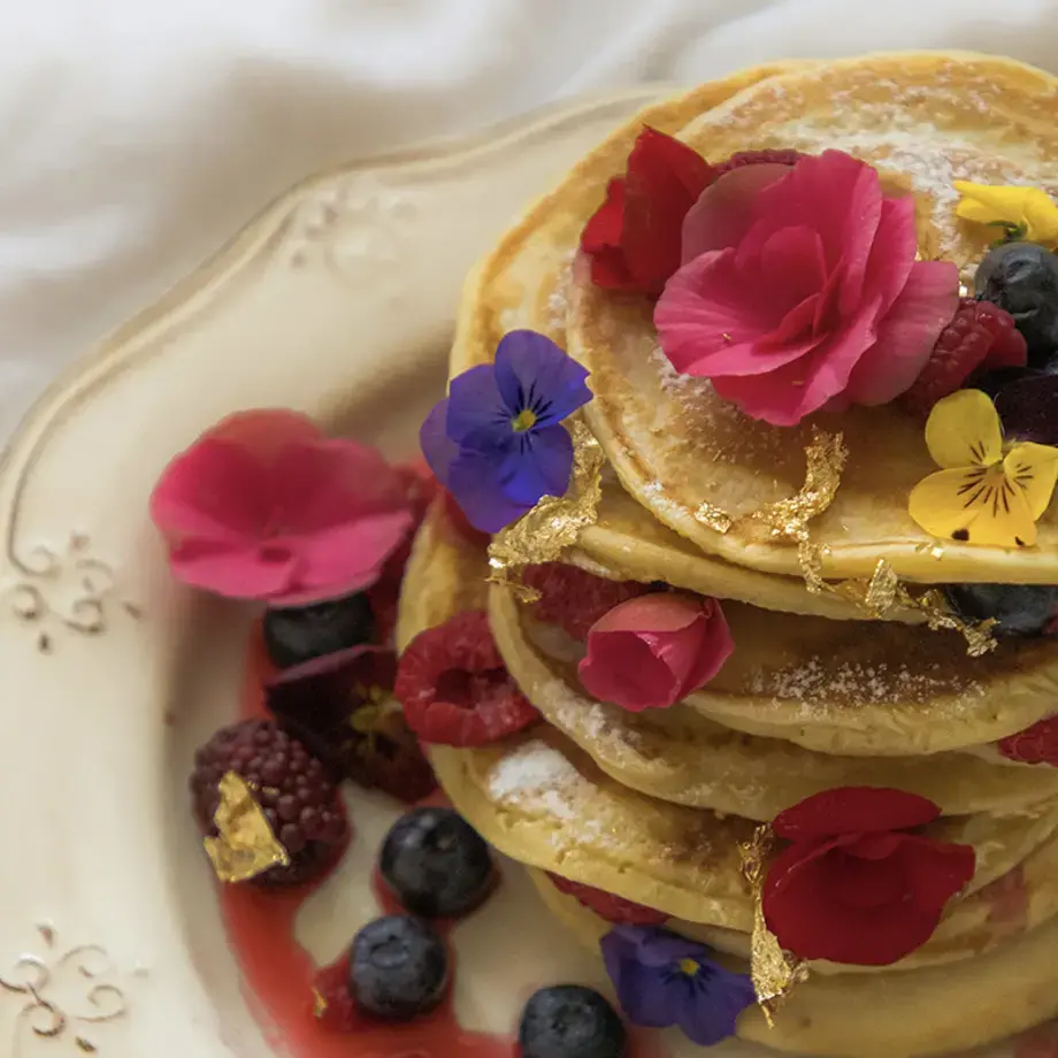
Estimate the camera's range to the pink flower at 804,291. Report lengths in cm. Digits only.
23

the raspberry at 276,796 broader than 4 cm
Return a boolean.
False

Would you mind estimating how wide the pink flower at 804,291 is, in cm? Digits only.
4

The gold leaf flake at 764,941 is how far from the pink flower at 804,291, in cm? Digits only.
8

